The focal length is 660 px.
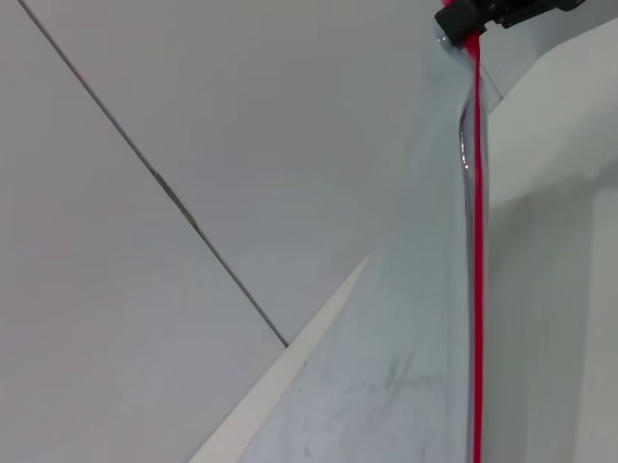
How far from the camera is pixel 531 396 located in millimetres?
338

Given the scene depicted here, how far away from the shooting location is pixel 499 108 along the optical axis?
0.70m

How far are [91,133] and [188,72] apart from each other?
87 mm

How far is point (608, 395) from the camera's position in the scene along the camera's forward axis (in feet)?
1.01

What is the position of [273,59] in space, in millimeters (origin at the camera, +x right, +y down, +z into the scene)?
(-28, -135, 517)

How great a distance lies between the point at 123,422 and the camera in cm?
41.2

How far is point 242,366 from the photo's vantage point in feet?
1.52

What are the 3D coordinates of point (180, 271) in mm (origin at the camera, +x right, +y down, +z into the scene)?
(-86, 27, 447)

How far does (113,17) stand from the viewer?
0.45 m

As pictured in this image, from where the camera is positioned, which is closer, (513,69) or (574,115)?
(574,115)

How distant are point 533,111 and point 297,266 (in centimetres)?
29.7

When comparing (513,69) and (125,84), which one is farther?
(513,69)

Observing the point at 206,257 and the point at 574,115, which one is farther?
the point at 574,115

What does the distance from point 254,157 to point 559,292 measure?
0.768 ft

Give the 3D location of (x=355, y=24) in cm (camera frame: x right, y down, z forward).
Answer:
(4.1, -18.0, 57.4)

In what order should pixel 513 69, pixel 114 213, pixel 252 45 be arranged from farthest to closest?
pixel 513 69 > pixel 252 45 > pixel 114 213

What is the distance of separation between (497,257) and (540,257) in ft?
0.12

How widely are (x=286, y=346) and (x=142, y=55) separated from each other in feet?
0.75

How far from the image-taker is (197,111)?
0.47m

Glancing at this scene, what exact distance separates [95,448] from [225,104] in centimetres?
24.8

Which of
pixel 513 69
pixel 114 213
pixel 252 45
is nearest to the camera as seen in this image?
pixel 114 213

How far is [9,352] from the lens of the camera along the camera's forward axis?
1.255 ft

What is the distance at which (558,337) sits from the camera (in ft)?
1.17
